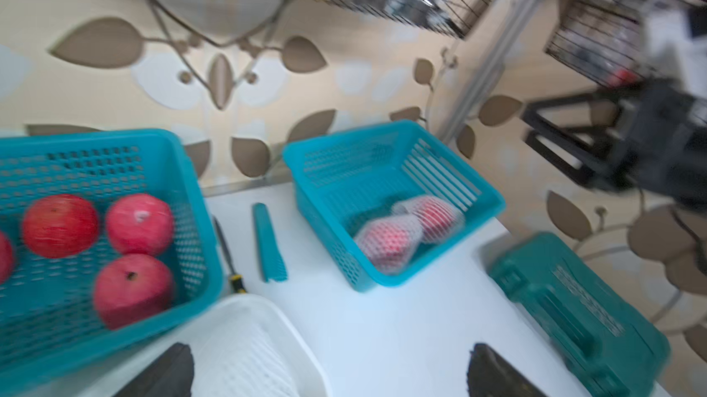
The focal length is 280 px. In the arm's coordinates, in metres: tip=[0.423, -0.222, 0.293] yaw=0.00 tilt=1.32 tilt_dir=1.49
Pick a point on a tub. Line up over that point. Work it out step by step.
Tub: at (321, 383)
Spot straight below the gripper: below the image
Offset right in the image ≈ 0.052 m
Offset up in the image ≈ 0.056 m
Image right, in the arm's axes = (cos(yaw), sin(yaw)) = (cos(0.00), sin(0.00)) = (1.000, 0.000)
Image up, in the arm's axes = (-sin(yaw), cos(yaw)) = (0.000, 1.000)
Move = offset right × image right + offset up × image up = 0.052 × (1.000, 0.000) + 0.056 × (0.000, 1.000) = (0.052, 0.056) m
New position = tip + move = (0.423, -0.222) + (0.052, 0.056) = (0.475, -0.166) m
Distance to move = √(0.052² + 0.056²) = 0.076 m
Lined up before moving (within 0.02 m)? 0.076 ≥ 0.02, so no
